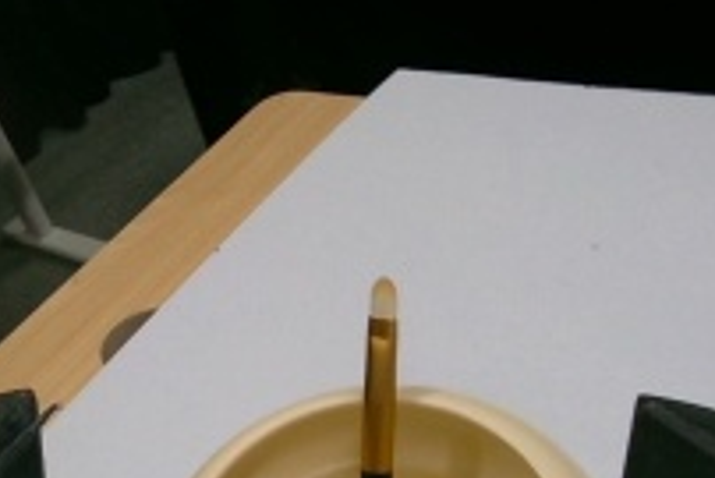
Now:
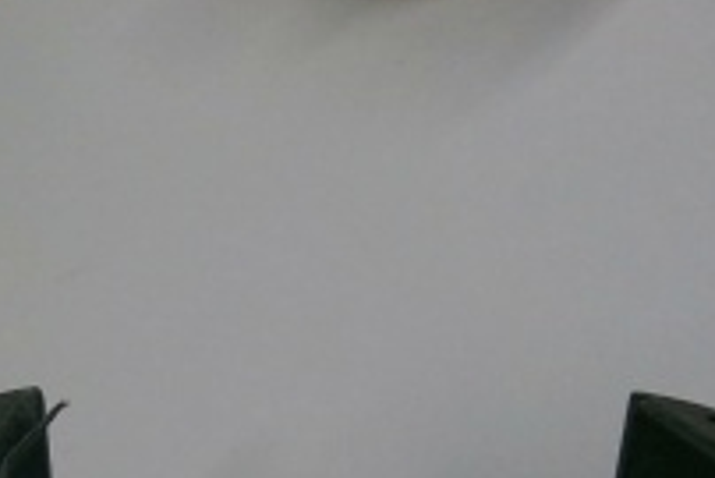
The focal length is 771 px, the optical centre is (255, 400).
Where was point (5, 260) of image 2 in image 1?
out of view
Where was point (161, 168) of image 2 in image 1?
out of view
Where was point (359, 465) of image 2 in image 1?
out of view
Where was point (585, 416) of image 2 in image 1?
out of view
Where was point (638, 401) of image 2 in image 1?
on the gripper
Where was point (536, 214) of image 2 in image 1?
out of view
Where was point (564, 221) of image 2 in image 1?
out of view
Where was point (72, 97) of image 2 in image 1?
out of view
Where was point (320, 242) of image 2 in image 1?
out of view
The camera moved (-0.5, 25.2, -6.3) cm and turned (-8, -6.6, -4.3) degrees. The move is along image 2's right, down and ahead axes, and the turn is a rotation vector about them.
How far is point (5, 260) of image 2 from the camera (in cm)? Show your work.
Same point in image 1: out of view, so can't triangulate
Estimated depth ≈ 24.8 cm
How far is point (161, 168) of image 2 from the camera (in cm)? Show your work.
Same point in image 1: out of view, so can't triangulate
Estimated depth ≈ 25.4 cm
